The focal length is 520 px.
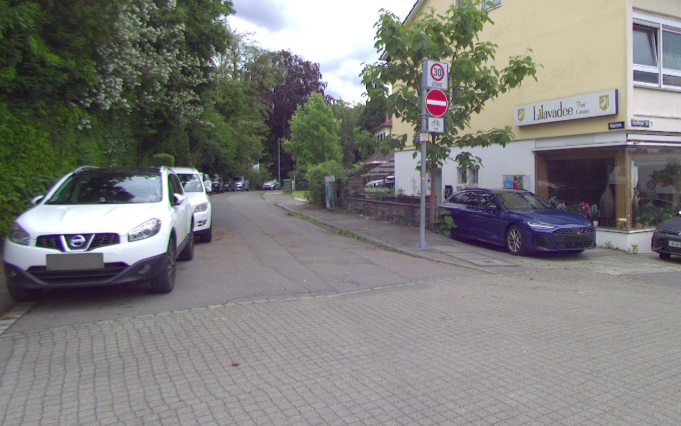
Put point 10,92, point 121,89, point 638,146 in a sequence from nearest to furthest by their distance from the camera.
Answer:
point 10,92, point 121,89, point 638,146

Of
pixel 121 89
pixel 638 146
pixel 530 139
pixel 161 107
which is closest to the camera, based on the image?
pixel 121 89

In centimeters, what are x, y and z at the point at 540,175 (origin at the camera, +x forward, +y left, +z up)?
(1497, -593, 105)

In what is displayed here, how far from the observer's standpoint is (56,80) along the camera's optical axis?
9.49 m

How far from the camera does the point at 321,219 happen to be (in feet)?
57.1

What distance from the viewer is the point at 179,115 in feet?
48.1

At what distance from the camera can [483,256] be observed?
10208 millimetres

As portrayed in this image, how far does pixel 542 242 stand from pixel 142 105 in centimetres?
957

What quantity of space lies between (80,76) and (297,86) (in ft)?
233

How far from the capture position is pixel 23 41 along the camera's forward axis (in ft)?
28.0

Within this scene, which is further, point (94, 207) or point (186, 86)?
point (186, 86)

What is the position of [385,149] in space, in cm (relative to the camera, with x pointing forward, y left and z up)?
(1343, -119, 159)

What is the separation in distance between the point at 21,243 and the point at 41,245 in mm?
232

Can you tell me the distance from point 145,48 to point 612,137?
11.9 meters

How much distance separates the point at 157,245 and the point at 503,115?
12.5m

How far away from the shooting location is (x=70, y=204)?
6850mm

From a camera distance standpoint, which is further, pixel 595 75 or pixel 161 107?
pixel 161 107

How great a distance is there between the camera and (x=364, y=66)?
14980 mm

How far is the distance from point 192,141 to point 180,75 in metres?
24.0

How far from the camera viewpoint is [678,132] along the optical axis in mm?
12990

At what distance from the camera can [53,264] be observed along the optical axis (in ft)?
19.8

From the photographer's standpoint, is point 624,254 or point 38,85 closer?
point 38,85

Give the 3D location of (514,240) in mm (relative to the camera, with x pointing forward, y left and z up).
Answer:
(11499, -3915, -597)
